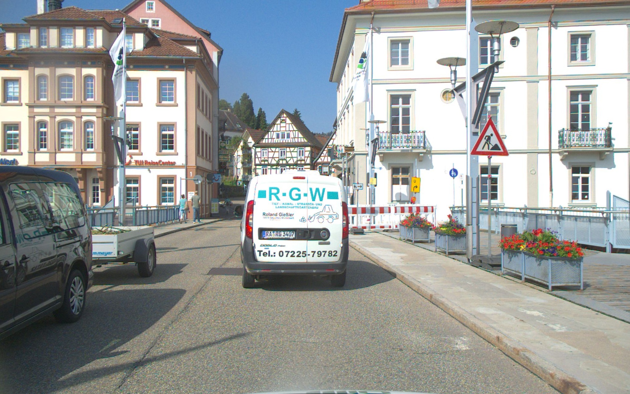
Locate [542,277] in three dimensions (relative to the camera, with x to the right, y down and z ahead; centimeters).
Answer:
(348, 125, 831)

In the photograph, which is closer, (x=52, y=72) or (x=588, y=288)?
(x=588, y=288)

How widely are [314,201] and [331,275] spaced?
121 centimetres

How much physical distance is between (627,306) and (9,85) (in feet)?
132

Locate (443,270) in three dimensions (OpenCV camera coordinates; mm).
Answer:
(2391, 1416, 10301)

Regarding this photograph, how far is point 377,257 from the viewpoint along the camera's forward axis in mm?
12571

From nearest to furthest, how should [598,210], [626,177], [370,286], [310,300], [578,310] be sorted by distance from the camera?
1. [578,310]
2. [310,300]
3. [370,286]
4. [598,210]
5. [626,177]

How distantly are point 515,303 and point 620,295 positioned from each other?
169 cm

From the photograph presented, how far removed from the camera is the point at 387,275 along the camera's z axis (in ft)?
34.1

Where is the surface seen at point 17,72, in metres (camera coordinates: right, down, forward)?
(-20.83, -7.97, 36.43)

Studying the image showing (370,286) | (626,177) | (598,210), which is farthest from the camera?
(626,177)

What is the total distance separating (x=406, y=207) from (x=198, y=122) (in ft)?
67.9

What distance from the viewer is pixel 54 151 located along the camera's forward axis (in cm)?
3549

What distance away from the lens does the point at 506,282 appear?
8812 mm

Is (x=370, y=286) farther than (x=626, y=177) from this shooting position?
No

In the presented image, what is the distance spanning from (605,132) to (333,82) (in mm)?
21875

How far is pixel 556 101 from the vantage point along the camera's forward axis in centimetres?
2674

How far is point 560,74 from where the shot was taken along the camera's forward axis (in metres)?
26.7

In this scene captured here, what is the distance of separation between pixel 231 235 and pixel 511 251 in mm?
13631

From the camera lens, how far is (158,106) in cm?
3659

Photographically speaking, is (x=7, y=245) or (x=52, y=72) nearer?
(x=7, y=245)

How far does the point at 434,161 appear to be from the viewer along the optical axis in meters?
27.4

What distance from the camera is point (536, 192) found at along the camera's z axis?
26774 mm
